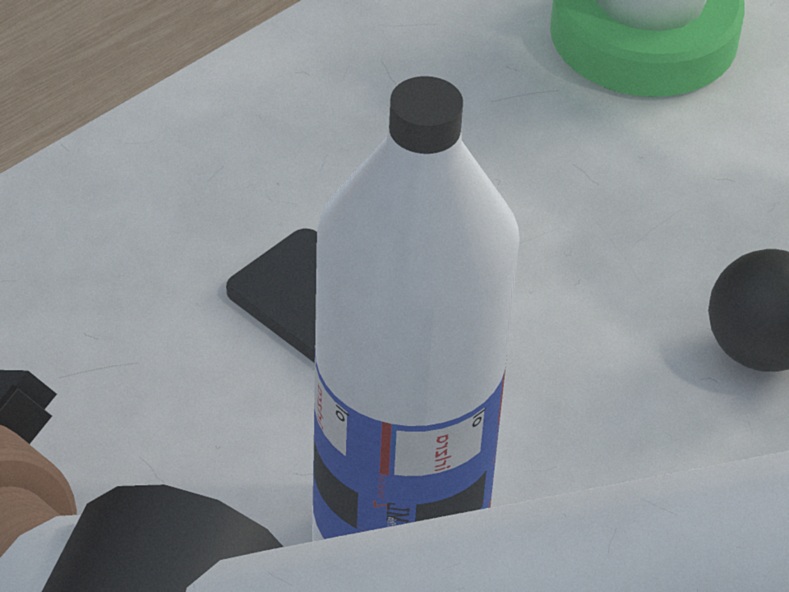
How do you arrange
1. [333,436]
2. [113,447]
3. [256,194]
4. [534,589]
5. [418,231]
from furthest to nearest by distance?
[256,194] → [113,447] → [333,436] → [418,231] → [534,589]

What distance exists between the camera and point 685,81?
140.6 cm

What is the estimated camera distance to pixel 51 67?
2.61 metres

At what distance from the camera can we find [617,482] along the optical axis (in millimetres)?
1213

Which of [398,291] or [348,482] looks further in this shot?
[348,482]

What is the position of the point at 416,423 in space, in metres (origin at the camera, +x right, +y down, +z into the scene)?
(0.010, 0.057, 1.032)

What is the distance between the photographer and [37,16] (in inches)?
105.17

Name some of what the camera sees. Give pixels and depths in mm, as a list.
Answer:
- ball (754, 310): 1224 mm

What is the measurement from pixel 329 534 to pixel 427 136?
258mm

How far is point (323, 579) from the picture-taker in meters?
0.83

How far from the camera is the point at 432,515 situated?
1085 mm

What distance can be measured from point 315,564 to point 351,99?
0.61m

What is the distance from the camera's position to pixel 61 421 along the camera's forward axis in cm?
122.7

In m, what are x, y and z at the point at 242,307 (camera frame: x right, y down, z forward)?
(-0.085, 0.006, 1.283)

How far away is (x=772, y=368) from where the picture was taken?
124.3 cm

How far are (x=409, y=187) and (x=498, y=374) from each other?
12.4cm

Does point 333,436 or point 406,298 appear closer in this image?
point 406,298

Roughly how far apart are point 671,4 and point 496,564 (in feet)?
2.16
